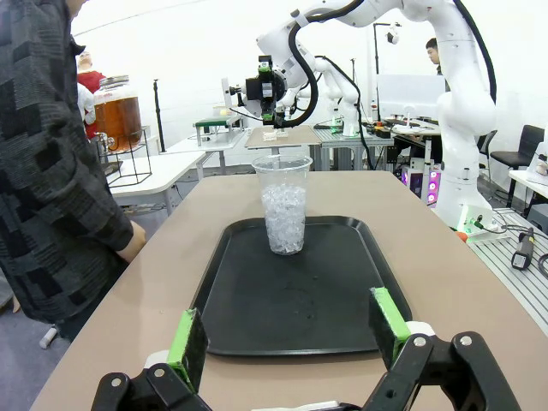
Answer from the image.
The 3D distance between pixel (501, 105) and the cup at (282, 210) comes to 3.327 m.
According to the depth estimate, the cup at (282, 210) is 0.453 m from the camera.
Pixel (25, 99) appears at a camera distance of 0.308 m.
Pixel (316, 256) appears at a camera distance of 0.489 m.
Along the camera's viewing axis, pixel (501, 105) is 2.514 m out.
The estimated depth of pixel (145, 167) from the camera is 1.164 m.
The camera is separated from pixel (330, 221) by 0.590 m.
